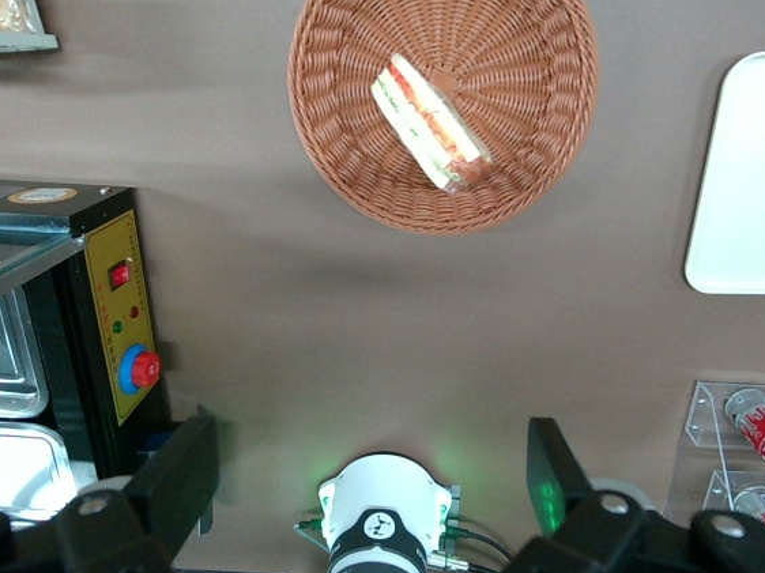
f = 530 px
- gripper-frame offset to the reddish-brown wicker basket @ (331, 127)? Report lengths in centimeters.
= left by 7.4, up by 12.0 and forward by 41.2
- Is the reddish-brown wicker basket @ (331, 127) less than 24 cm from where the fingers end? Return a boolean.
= False
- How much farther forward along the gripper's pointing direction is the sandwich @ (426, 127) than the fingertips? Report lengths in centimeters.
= 33.8
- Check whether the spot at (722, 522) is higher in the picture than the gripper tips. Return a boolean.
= False
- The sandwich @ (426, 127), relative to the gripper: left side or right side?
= right
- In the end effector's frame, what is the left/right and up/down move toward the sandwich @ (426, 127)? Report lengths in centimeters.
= right by 2.4 and up by 11.5
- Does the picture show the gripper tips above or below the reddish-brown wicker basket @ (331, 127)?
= Below
